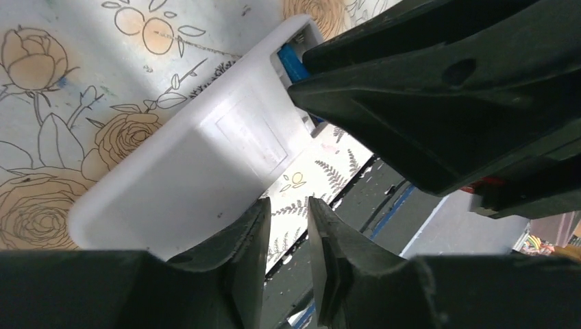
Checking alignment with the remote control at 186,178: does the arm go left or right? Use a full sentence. To line up with the remote control at 186,178, the gripper must shift left.
